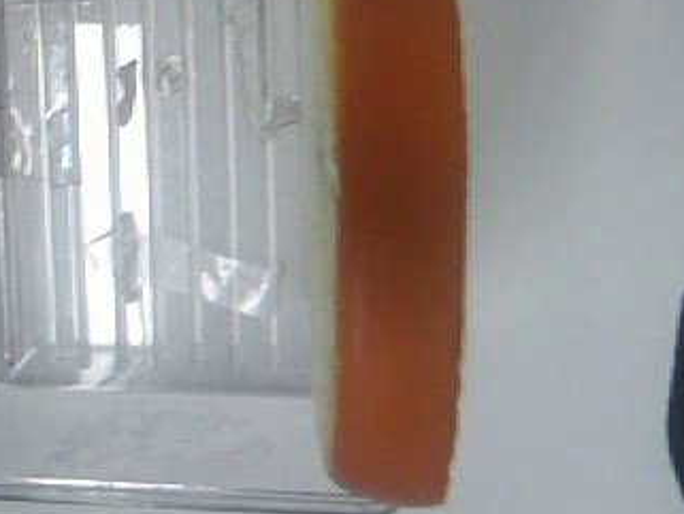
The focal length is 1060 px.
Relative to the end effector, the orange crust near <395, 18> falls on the right.
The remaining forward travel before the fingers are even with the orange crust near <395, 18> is 5.3 centimeters.
